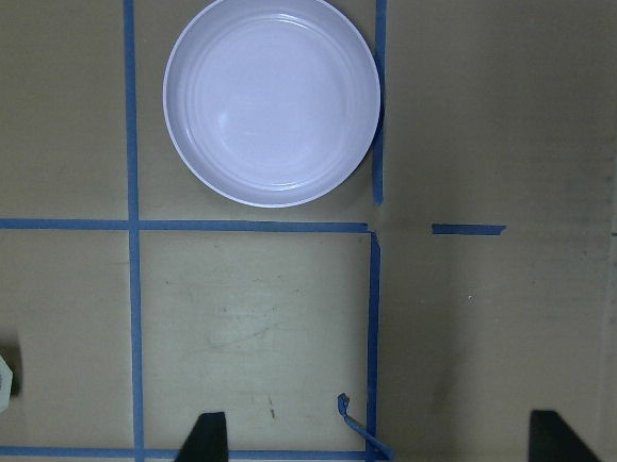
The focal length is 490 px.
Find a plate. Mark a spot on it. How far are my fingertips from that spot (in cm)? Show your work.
Where the fingertips would meet: pixel (380, 416), depth: about 16.0 cm
Plate: pixel (272, 85), depth: about 47.3 cm
Ahead = object depth - fingertip depth = 47.3 - 16.0 = 31.3 cm
Right of the fingertips: about -8.1 cm
Down from the fingertips: about -20.4 cm
Straight-line distance = sqrt(ahead^2 + right^2 + down^2) = sqrt(31.3^2 + (-8.1)^2 + (-20.4)^2) = 38.2 cm
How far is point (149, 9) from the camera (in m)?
0.468
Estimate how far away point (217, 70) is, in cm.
46.9
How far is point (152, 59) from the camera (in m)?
0.473
